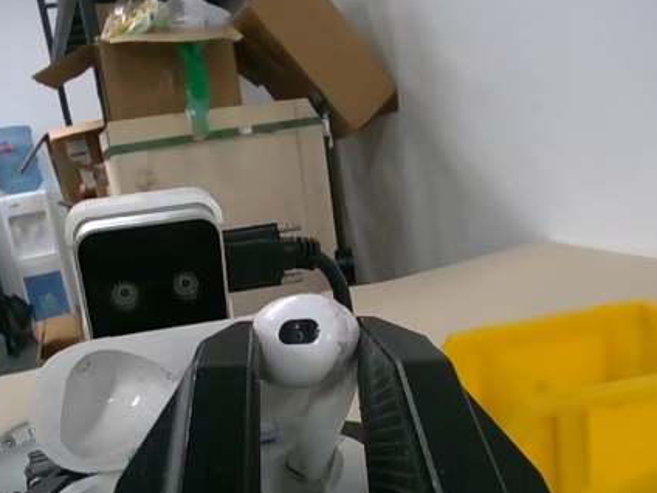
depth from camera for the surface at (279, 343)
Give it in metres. The depth is 0.092 metres.
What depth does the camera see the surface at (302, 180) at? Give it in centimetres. The camera is 129.4 centimetres from the surface at (302, 180).
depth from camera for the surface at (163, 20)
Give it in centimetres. It's 115.6 centimetres away.
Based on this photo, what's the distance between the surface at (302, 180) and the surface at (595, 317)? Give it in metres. Best guess: 0.904 metres.
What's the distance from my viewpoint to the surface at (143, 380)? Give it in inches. The surface at (143, 380) sits about 4.4 inches away.
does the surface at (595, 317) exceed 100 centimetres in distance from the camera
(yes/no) no
